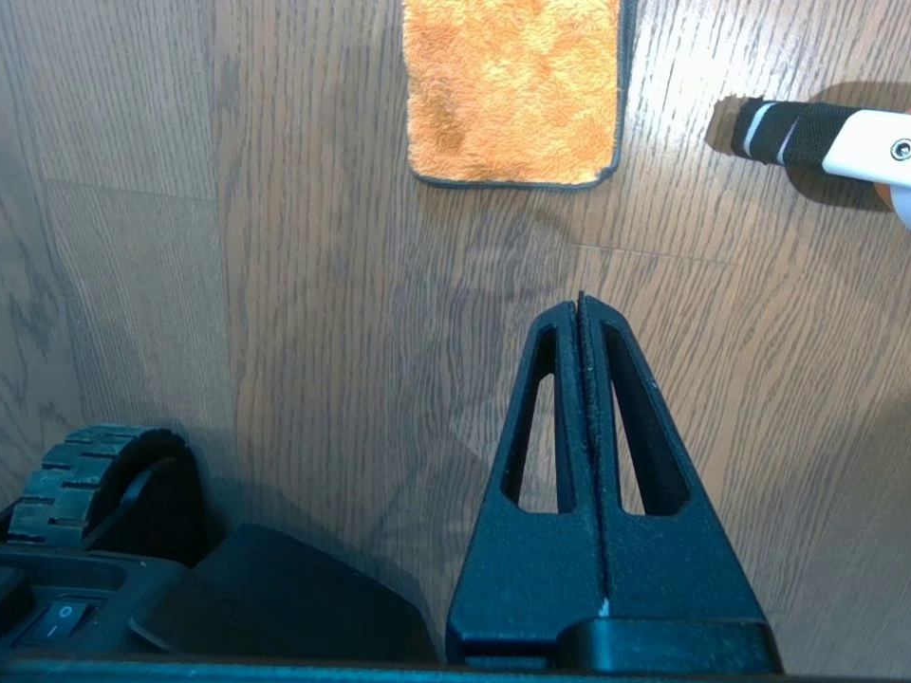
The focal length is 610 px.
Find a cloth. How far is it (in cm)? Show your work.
Location: (511, 89)
Endpoints: (408, 94), (624, 94)
Size in pixels = 624 - 408 = 216 px
Real size ≈ 13.4 cm
Depth = focal length · real size / size in pixels = 610 · 13.4 / 216 = 37.8 cm
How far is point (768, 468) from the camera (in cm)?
47.5
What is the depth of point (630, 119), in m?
0.385
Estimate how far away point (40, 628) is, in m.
0.307
